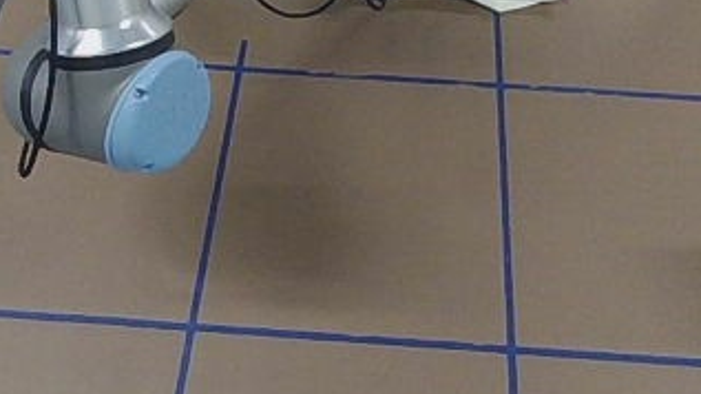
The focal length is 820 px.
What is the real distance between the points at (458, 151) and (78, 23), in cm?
62.6
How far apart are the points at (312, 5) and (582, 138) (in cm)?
47.5
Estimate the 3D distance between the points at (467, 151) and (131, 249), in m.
0.484
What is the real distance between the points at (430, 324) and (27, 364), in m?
0.497
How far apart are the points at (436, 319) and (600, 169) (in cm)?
32.9
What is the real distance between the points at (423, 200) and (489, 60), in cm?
27.0
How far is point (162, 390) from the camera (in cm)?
98.1
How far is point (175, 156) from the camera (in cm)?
76.1
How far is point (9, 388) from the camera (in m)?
0.980
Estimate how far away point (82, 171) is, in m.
1.155
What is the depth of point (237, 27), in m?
1.305
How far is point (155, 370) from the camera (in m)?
0.994
